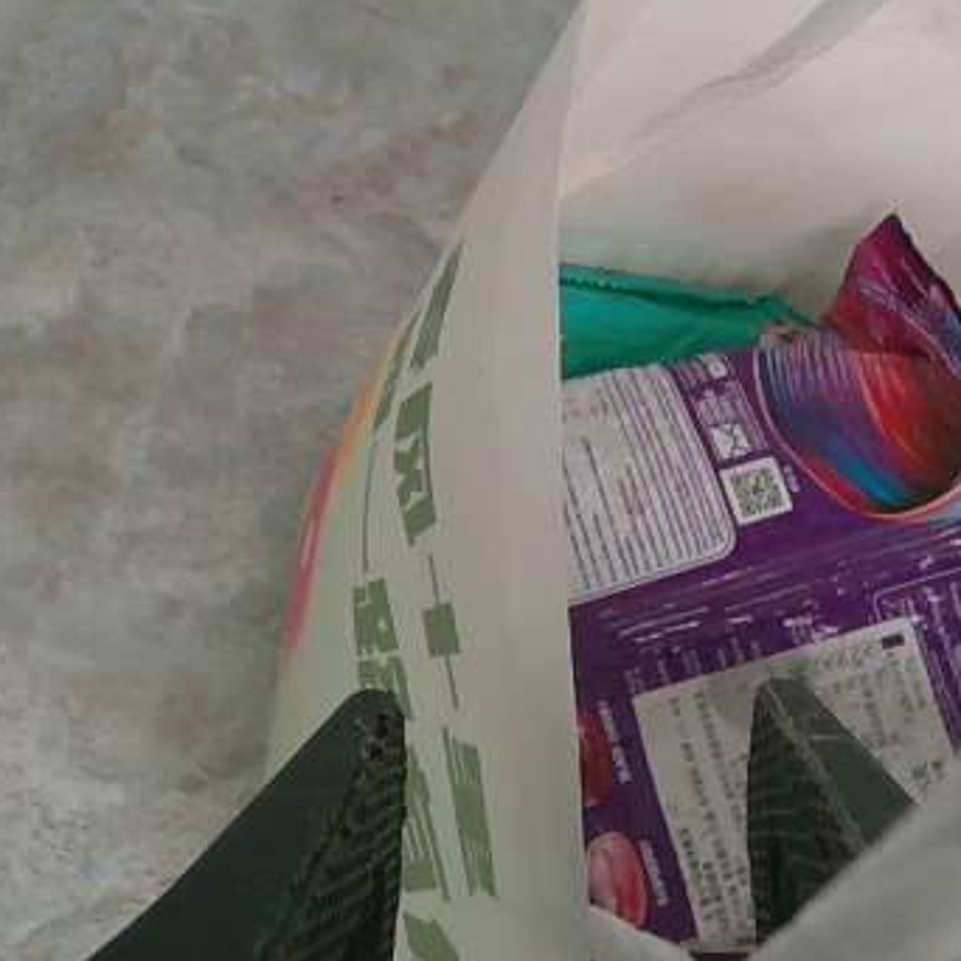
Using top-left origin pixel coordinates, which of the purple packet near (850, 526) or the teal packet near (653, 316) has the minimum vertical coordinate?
the teal packet
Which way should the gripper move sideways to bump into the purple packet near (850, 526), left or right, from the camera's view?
right
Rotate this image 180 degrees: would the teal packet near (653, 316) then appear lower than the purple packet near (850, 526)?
yes
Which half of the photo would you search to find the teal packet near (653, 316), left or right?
right
